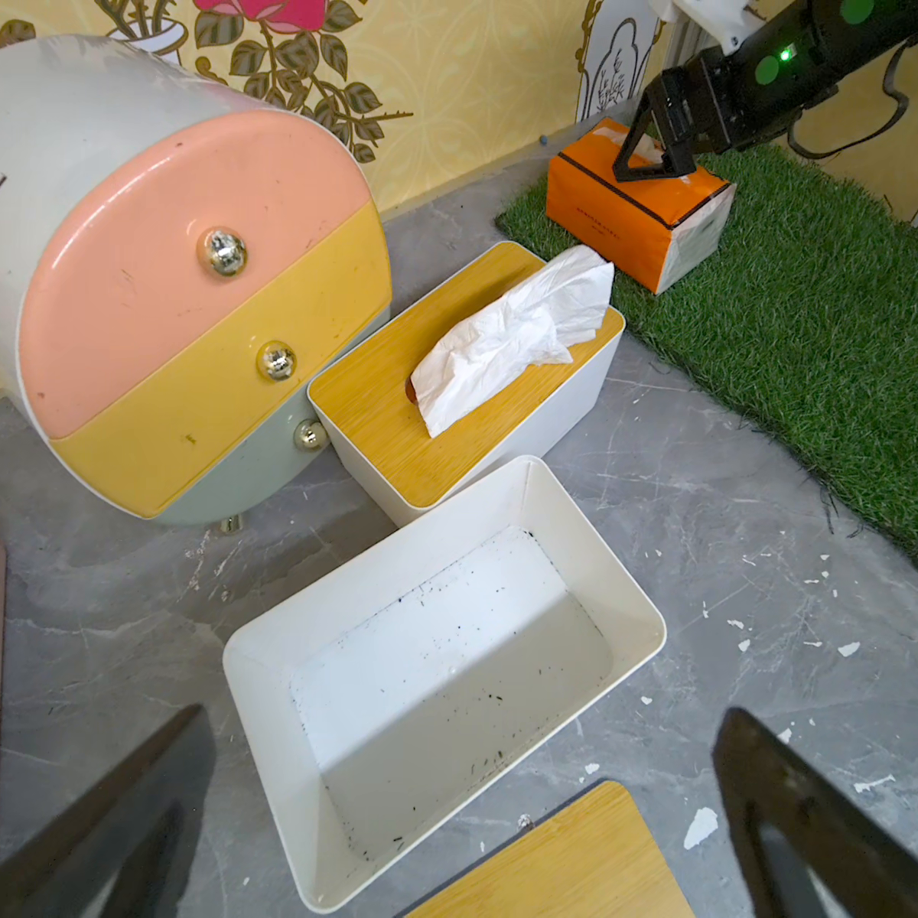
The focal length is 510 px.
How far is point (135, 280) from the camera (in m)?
0.231
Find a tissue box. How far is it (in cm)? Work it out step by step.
Position in the image: (653, 224)
Edge pixels: (551, 162), (714, 250)
Apparent span = √((714 − 551)² + (250 − 162)²) = 185 px
True span ≈ 17.9 cm
Depth = focal length × true span / apparent span = 510 × 17.9 / 185 = 49.3 cm
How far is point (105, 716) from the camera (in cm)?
34.3
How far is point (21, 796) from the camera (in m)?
0.321
